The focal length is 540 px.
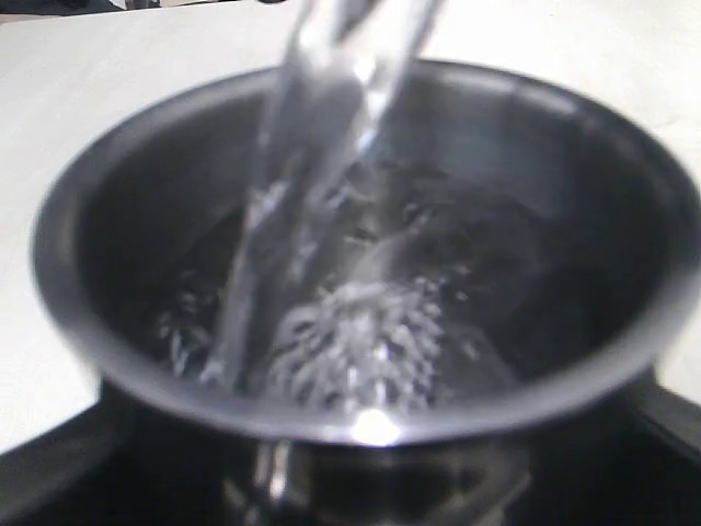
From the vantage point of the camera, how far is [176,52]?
403 millimetres

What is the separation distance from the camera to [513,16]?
16.13 inches

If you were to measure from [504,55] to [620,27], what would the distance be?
0.094m

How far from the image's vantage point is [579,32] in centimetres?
37.5

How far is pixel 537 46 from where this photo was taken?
359 millimetres

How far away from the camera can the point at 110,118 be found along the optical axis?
319 millimetres

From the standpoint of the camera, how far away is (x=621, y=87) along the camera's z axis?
11.86 inches

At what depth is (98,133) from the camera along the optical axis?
0.306m

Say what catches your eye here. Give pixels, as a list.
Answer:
- cup [98, 286]
- water stream [295, 186]

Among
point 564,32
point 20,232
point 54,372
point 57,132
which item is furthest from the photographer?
point 564,32

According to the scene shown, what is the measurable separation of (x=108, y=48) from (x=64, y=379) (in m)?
0.330

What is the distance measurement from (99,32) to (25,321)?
13.64 inches

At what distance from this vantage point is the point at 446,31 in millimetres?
395

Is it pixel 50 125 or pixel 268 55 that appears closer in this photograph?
pixel 50 125

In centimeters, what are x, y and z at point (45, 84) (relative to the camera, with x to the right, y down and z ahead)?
(-20.6, -10.6, 36.9)

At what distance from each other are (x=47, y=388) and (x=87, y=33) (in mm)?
382

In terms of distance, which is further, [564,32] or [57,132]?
[564,32]

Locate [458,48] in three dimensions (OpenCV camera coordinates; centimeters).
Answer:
(7.3, -12.9, 36.5)
